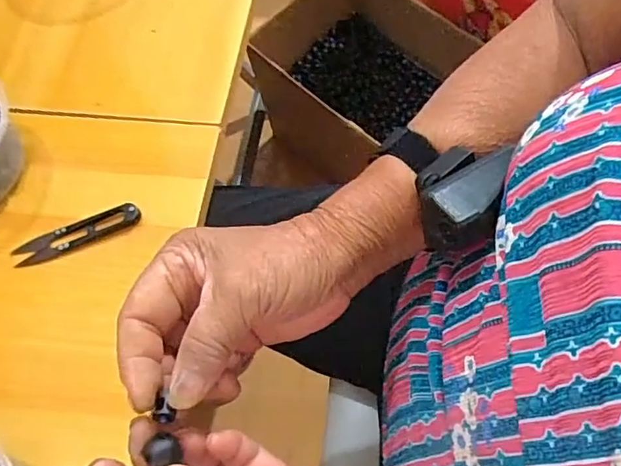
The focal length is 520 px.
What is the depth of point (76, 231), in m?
0.42
